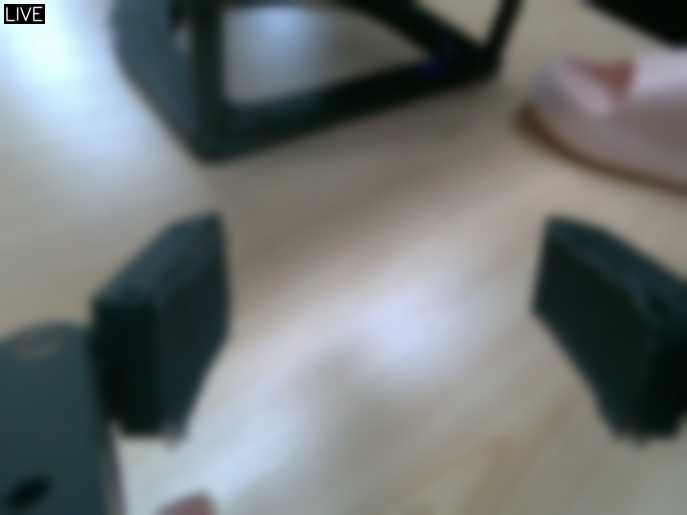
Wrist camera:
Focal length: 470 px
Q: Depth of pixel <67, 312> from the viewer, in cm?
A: 18.5 cm
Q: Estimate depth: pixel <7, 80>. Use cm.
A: 27.4 cm
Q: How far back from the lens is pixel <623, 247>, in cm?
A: 9.0 cm
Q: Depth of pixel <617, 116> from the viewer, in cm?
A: 28.9 cm
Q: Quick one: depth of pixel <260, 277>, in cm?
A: 21.0 cm
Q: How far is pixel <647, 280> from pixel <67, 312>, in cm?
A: 19.4 cm
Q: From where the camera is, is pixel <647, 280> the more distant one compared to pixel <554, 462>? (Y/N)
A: N
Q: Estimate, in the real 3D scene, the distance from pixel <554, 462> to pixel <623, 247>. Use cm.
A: 11.8 cm
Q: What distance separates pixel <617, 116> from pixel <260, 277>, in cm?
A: 24.5 cm
